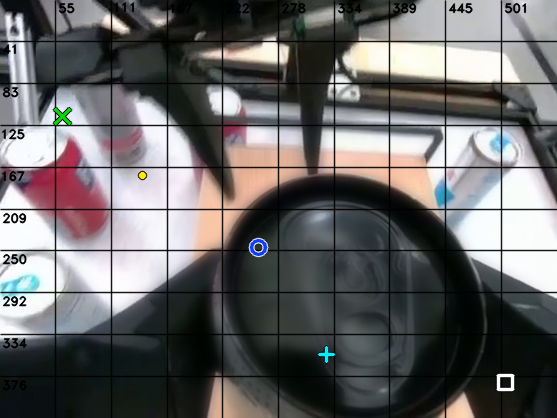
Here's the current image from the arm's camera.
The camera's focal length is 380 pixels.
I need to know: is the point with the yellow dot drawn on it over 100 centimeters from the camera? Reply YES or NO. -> NO
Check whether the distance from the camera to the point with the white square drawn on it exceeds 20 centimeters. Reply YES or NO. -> NO
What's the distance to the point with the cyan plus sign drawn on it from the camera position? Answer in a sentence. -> The range from the camera to the point with the cyan plus sign drawn on it is 7.8 centimeters.
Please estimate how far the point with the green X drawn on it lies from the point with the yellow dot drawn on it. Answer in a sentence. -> The distance from the point with the green X drawn on it to the point with the yellow dot drawn on it is 15.4 centimeters.
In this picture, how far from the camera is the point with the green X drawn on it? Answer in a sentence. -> The range from the camera to the point with the green X drawn on it is 52.3 centimeters.
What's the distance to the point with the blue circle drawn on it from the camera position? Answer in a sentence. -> Relative to the camera, the point with the blue circle drawn on it sits at a depth of 9.0 centimeters.
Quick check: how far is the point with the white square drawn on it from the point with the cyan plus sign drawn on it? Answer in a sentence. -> The actual distance between the point with the white square drawn on it and the point with the cyan plus sign drawn on it is close to 3.5 centimeters.
